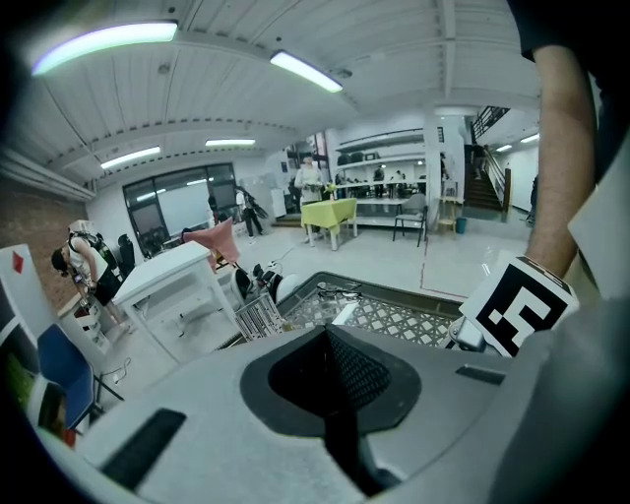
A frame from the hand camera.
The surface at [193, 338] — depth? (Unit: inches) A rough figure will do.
42 inches
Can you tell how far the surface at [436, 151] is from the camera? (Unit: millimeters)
2070 millimeters
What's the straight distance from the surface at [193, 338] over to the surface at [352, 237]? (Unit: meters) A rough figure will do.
2.83 meters
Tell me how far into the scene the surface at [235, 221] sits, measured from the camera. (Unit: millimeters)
4779 millimeters
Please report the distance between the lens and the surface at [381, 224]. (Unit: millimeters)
3002 millimeters
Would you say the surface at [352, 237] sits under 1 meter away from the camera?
no
